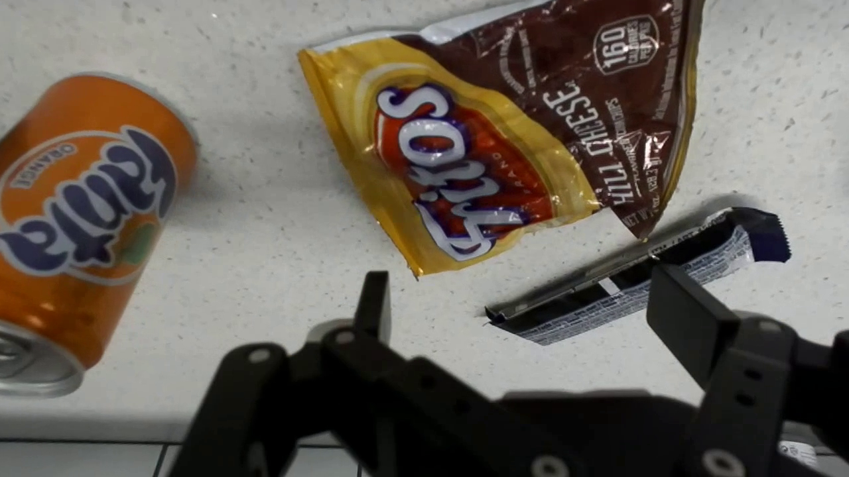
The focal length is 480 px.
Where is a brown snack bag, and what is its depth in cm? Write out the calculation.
Position in the image: (508, 113)
Edges: (342, 160), (694, 101)
Apparent size = sqrt((694 - 342)^2 + (160 - 101)^2) = 357 px
Real size: about 13.3 cm
Depth = focal length * real size / apparent size = 480 * 13.3 / 357 = 17.9 cm
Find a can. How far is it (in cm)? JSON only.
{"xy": [98, 151], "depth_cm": 15.9}
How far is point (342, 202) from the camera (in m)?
0.23
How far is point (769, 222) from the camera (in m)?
0.22
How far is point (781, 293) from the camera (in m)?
0.29
